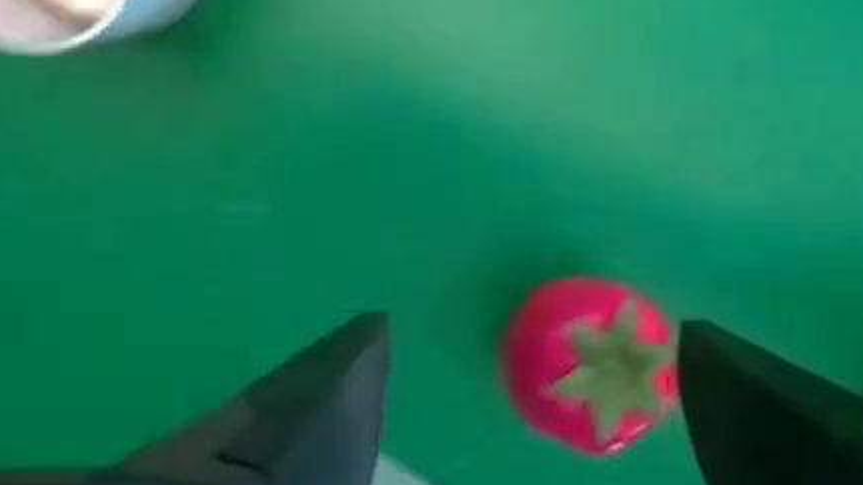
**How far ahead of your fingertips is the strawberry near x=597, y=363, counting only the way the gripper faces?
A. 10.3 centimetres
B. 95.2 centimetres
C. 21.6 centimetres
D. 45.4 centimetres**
A

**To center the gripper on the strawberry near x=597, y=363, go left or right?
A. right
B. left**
A

